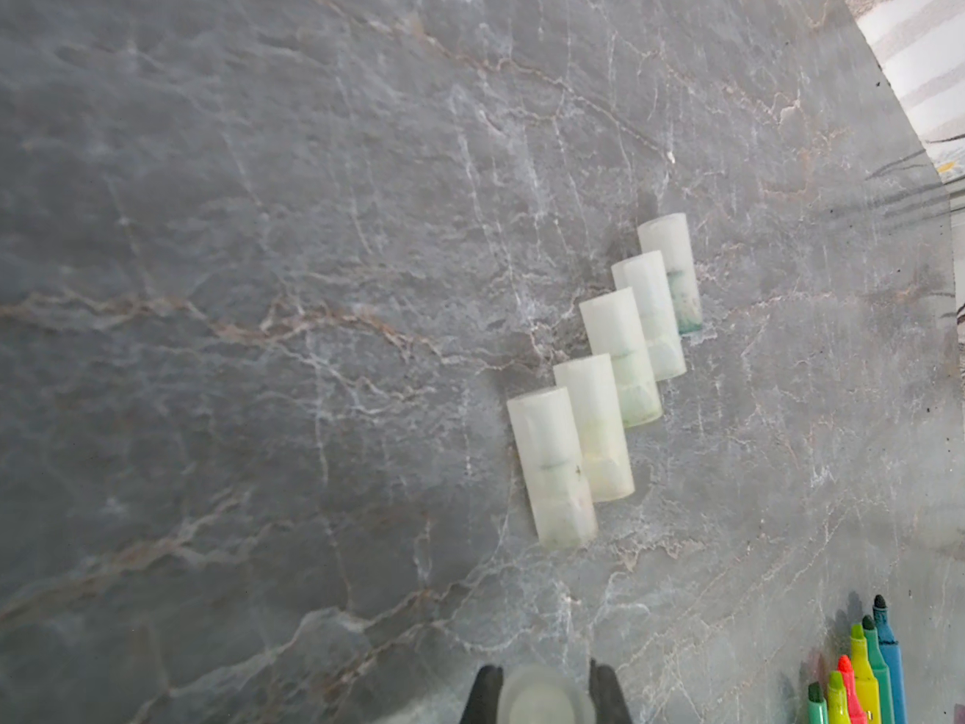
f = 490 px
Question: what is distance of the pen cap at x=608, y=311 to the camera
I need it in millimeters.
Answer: 136 mm

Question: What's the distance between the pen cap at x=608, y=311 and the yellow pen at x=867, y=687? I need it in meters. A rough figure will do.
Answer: 0.25 m

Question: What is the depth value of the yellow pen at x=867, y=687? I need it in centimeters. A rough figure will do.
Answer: 26 cm

